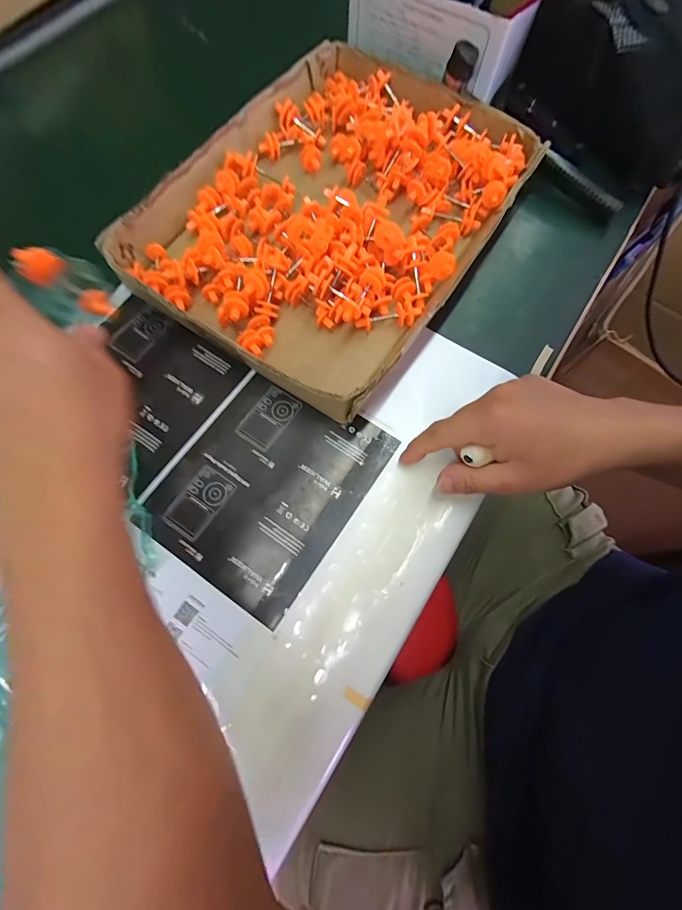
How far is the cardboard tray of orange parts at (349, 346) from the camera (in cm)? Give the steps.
Opposite edges: (415, 74), (229, 354)
Real span: about 33.9 cm
Span in pixels = sqrt((415 - 229)^2 + (354 - 74)^2) = 336 px
Focal length: about 380 px
Depth = focal length * real span / span in pixels = 380 * 33.9 / 336 = 38.3 cm
